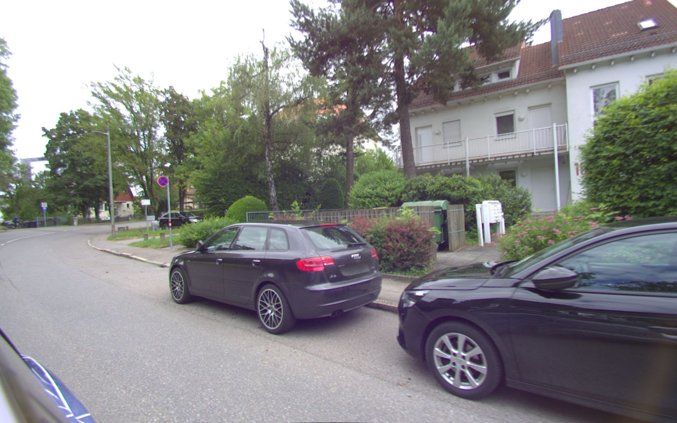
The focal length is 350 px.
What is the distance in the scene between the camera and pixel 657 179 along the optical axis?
5247 mm

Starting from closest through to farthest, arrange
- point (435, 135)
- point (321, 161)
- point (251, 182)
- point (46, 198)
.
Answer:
point (435, 135) < point (251, 182) < point (321, 161) < point (46, 198)

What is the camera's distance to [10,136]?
32689mm

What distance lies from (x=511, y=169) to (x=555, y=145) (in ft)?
10.6

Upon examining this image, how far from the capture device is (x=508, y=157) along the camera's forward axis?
55.2 feet

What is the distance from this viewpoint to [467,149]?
18.4 meters

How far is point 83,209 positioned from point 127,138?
24798 millimetres

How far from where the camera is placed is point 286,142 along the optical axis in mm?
22617

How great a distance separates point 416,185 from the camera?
1251cm

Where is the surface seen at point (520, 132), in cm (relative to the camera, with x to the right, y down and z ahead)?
(906, -368, 1703)

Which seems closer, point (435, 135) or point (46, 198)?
point (435, 135)

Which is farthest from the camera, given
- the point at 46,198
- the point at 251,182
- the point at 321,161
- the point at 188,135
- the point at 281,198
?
the point at 46,198

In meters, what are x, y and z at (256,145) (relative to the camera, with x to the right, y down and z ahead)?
(-4.36, -3.59, 20.04)

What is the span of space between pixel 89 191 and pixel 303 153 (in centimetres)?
4361

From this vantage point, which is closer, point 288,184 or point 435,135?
point 435,135

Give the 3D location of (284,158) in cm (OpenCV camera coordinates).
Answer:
(-316, -326, 2297)

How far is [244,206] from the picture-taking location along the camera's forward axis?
53.9 feet

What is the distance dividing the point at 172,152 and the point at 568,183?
38322 millimetres

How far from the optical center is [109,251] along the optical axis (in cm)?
1574

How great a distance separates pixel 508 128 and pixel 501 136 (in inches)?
97.6

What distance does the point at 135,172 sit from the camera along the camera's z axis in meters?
36.7

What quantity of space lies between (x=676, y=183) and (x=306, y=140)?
60.8ft

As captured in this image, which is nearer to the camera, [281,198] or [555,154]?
[555,154]
